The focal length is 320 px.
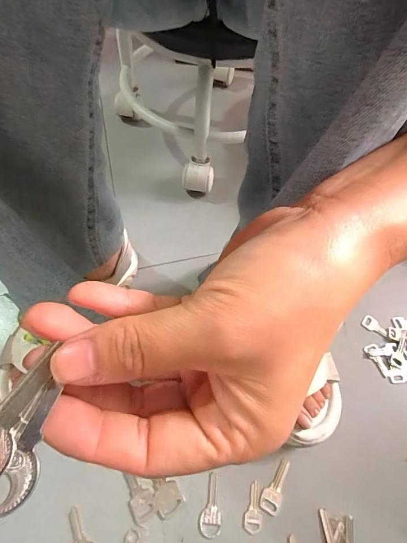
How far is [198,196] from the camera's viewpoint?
1.779 feet

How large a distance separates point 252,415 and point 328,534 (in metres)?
0.325

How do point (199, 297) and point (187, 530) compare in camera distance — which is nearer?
point (199, 297)

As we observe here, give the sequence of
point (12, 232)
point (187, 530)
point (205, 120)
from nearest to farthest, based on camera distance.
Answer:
point (12, 232) < point (187, 530) < point (205, 120)

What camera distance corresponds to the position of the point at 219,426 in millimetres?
102

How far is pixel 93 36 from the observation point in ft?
0.556

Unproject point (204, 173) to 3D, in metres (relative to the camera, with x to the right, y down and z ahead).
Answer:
(0.002, -0.156, 0.504)

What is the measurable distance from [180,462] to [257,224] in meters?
0.088

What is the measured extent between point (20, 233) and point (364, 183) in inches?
6.73

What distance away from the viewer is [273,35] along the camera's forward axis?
0.159 meters

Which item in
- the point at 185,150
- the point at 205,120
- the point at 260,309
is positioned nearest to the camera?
the point at 260,309

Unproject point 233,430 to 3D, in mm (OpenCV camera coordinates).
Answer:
(9, 49, 100)

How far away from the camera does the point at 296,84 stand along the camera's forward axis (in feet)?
0.536

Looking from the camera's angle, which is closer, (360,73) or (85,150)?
(360,73)

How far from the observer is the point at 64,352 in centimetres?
10.2

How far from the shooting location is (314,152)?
0.506 ft

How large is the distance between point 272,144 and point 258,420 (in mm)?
169

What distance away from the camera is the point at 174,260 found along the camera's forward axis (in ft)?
1.562

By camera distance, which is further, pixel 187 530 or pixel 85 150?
pixel 187 530

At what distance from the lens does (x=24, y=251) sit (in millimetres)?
181

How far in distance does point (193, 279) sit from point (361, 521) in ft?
1.073

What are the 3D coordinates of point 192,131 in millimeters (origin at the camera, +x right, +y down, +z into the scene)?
(-16, -211, 476)

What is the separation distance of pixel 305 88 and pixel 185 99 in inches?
21.99
